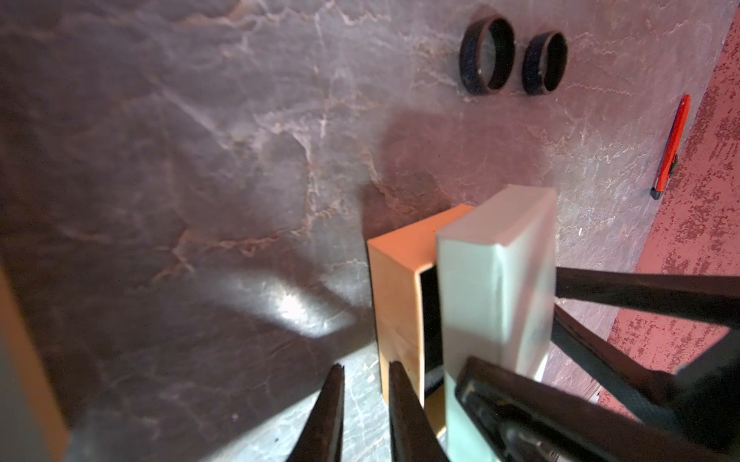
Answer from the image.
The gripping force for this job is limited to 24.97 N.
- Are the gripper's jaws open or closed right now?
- The gripper is open, with its black fingers spread apart.
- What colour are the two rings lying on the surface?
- The two rings are black.
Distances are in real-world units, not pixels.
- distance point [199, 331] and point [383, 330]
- Approximately 2.3 inches.
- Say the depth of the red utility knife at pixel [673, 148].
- Roughly 11.1 inches.
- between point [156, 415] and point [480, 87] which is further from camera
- The farther one is point [480, 87].
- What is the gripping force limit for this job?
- 24.97 N
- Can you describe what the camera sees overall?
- Black gripper fingers reach in around a pale box that sits next to an orange-tan one on a grey, marbled surface with lighter veins. Two dark rings and a red and black cutter-like tool lie further away. A reddish speckled area runs along the right side.
